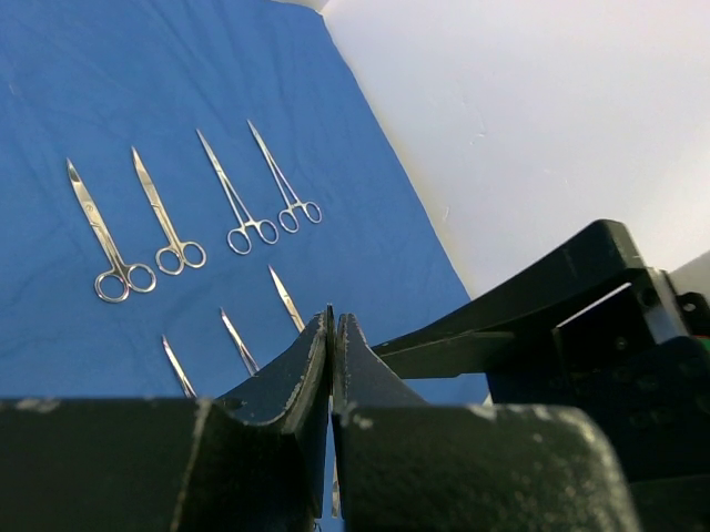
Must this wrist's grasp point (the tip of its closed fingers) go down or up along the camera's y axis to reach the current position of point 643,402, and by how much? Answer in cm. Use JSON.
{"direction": "down", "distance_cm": 2.5}

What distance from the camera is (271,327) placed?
474 mm

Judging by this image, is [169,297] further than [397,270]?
No

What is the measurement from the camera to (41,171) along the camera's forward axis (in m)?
0.367

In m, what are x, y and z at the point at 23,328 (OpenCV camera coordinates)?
(-0.244, 0.043, 0.320)

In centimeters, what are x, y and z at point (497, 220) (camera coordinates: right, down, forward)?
(25.8, -9.1, 77.7)

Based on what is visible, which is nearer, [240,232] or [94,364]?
[94,364]

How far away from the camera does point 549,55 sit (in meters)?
0.648

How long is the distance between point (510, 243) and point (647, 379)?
674mm

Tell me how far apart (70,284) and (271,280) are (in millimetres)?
199

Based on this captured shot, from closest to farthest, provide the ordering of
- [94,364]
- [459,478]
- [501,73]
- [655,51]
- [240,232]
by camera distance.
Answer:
1. [459,478]
2. [94,364]
3. [240,232]
4. [655,51]
5. [501,73]

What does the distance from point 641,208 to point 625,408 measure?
2.071 feet

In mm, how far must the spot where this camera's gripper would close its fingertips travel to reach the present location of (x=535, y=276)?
75

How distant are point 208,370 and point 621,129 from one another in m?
0.649

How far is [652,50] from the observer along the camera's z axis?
0.583m

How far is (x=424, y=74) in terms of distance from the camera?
76.0 cm

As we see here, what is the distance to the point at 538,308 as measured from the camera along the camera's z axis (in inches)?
6.17

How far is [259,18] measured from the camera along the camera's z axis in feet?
2.148

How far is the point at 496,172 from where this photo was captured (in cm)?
75.0

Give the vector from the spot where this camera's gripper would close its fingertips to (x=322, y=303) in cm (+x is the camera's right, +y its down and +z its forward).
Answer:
(-3.2, 2.2, 39.0)

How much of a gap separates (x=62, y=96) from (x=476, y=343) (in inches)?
17.26

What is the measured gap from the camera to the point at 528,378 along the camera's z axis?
0.185 m

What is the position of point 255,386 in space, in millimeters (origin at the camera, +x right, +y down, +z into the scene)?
(-19, 22, 84)

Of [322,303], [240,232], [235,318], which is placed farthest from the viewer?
[322,303]

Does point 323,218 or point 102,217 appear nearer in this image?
point 102,217

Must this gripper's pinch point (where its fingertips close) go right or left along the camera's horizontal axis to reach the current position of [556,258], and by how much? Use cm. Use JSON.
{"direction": "right", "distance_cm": 7.9}

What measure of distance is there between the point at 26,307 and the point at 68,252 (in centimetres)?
5.6
